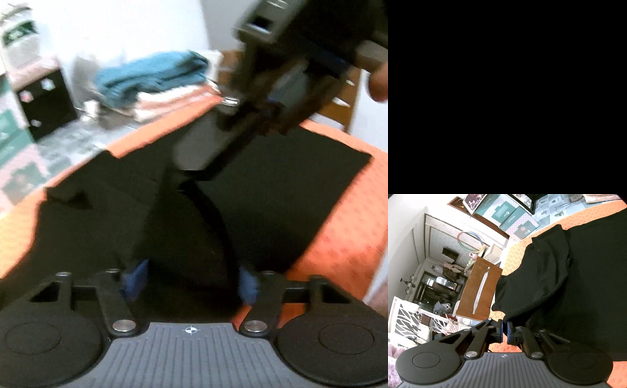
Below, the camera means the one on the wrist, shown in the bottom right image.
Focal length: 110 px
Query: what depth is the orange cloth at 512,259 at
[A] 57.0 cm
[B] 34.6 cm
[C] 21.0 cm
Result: [A] 57.0 cm
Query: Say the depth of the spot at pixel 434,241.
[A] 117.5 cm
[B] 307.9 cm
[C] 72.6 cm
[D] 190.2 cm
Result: [B] 307.9 cm
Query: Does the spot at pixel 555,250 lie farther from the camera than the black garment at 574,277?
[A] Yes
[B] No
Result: [A] Yes
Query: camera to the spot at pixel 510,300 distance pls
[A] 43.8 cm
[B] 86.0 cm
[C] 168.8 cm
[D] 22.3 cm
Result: [A] 43.8 cm
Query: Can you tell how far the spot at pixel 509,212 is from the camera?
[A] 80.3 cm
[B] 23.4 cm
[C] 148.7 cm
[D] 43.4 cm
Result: [D] 43.4 cm
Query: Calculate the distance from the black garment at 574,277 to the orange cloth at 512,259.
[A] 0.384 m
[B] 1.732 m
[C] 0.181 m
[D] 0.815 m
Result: [A] 0.384 m
